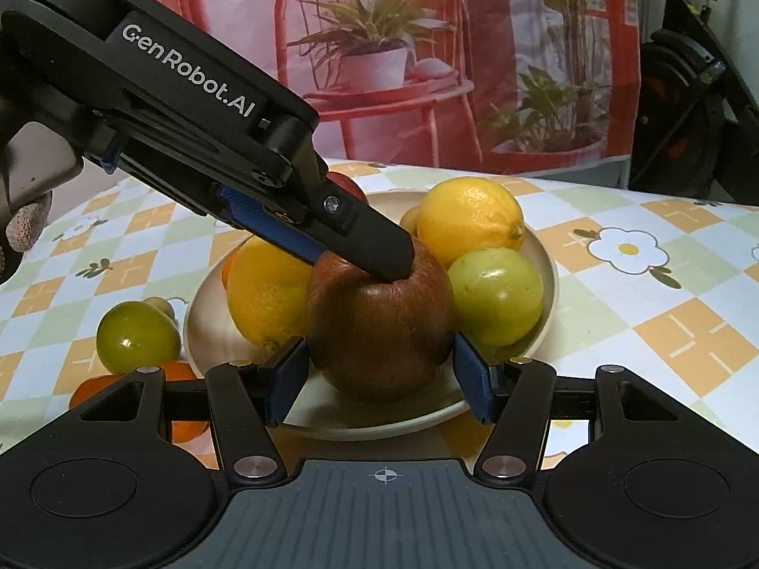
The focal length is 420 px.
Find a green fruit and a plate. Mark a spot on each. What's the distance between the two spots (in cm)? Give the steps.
Green fruit: at (499, 291), depth ≈ 17.1 cm
Plate: at (322, 413), depth ≈ 17.1 cm
Gap in the image plane ≈ 9.1 cm
Depth gap = 17.1 - 17.1 = 0.0 cm
Straight-line distance = √(gap in the image plane² + depth gap²) = √(9.1² + 0.0²) = 9.1 cm
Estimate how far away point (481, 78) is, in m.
0.895
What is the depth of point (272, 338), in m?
0.182
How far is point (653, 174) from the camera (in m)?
1.085
